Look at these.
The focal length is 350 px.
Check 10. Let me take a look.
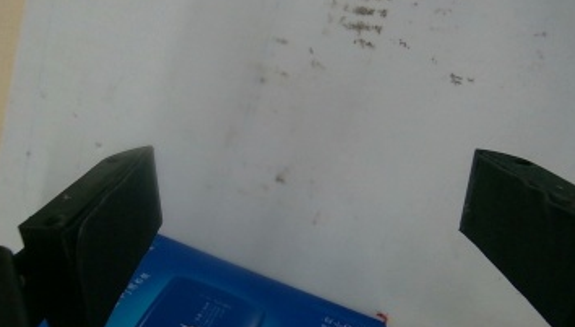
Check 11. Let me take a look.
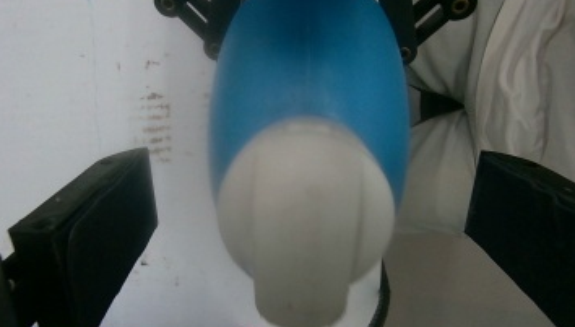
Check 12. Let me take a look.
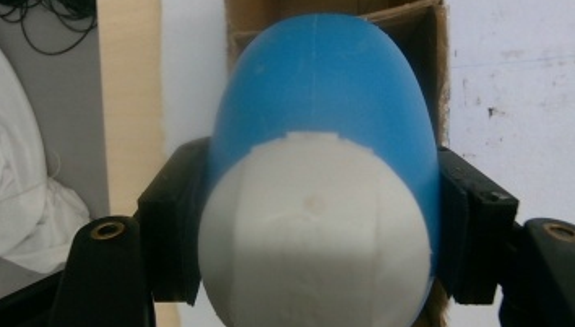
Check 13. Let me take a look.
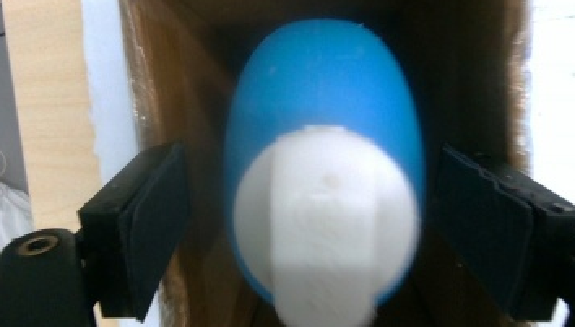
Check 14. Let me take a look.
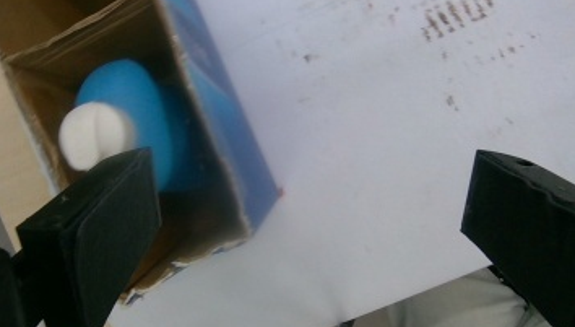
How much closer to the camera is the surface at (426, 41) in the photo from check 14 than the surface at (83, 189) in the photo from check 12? 0.787 metres
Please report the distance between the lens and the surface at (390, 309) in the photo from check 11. 1.083 metres
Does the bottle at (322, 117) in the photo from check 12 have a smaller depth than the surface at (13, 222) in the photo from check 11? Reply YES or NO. YES
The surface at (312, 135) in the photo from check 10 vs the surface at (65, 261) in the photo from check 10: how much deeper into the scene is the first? 0.202 metres
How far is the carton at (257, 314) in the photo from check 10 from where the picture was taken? 0.237 metres
